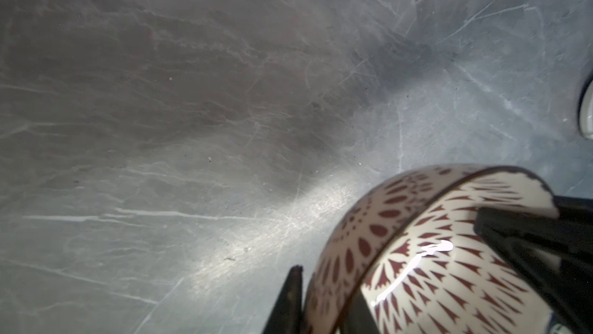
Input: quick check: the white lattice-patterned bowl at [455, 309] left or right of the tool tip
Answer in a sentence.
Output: With the gripper as reference, the white lattice-patterned bowl sits to the right.
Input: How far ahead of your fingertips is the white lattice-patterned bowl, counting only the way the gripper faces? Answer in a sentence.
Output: Ignoring sideways offset, the white lattice-patterned bowl is ahead of the fingertips along the approach axis by 1.2 centimetres.
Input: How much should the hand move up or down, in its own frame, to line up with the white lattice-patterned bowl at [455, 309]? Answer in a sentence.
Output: The gripper's vertical error to the white lattice-patterned bowl at [455, 309], expressed in its own frame, is 3.9 centimetres down.
